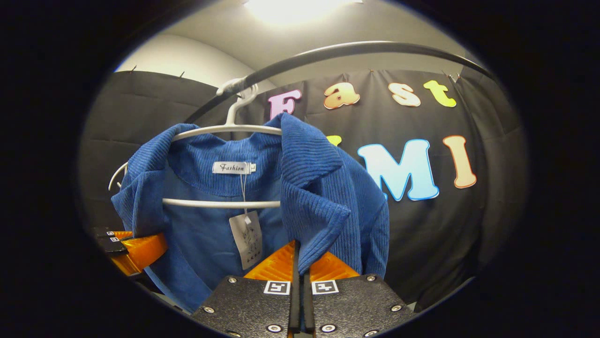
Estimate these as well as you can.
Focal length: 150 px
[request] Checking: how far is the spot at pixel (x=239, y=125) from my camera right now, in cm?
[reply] 15.0 centimetres
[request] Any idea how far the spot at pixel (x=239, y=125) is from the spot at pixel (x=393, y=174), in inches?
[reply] 24.6 inches
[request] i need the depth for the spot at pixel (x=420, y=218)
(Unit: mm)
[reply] 463 millimetres
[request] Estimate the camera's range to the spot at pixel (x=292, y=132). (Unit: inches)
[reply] 5.1 inches
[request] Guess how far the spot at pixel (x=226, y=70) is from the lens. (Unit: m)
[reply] 1.317 metres
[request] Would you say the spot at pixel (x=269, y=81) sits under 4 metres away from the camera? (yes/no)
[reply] yes
